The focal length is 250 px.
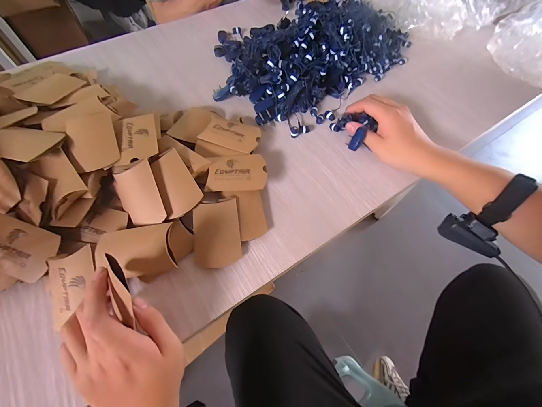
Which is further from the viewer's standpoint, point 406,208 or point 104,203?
point 406,208

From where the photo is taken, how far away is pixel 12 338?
0.268 meters

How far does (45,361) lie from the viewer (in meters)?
0.261

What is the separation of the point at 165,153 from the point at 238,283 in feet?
0.633

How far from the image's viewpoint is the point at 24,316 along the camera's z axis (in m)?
0.278

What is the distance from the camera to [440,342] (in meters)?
0.535

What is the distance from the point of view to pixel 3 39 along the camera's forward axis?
133.6 centimetres

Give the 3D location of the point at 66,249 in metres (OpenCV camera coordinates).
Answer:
(-0.241, 0.054, 0.293)

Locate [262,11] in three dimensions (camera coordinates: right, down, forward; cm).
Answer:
(-1.9, -43.9, 56.8)

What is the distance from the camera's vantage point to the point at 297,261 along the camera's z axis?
0.312 m

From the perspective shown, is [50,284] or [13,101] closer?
[50,284]

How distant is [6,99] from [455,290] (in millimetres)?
864

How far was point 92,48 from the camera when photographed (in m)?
0.511

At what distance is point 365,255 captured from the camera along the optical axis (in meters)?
1.061

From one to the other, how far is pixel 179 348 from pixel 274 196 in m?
0.212

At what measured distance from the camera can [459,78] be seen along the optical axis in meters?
0.487

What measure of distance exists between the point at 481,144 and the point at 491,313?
107.2 centimetres

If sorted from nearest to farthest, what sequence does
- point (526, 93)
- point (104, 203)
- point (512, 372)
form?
point (104, 203) → point (512, 372) → point (526, 93)

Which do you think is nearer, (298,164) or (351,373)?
(298,164)

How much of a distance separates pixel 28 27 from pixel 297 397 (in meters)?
2.185

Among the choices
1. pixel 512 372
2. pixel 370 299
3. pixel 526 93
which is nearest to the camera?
pixel 512 372

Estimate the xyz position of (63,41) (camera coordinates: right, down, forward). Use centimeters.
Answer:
(-128.3, -100.0, 153.8)

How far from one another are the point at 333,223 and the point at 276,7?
0.547 meters
